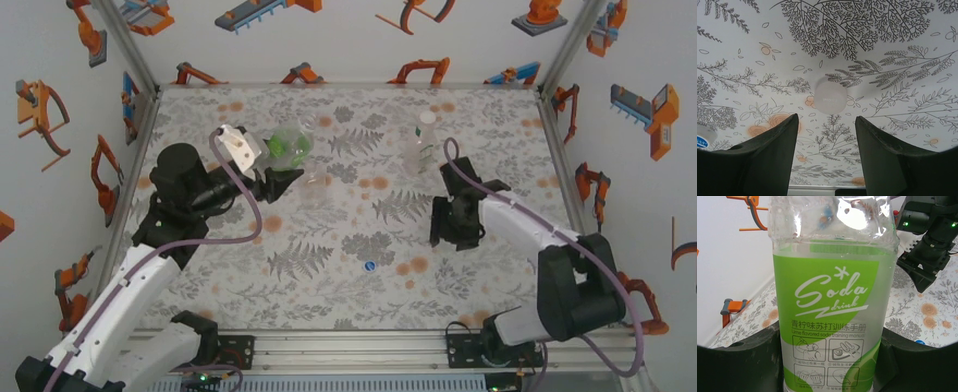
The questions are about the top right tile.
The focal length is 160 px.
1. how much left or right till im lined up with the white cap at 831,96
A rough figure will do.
Right: 5 mm
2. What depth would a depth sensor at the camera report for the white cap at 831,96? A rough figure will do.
162 mm
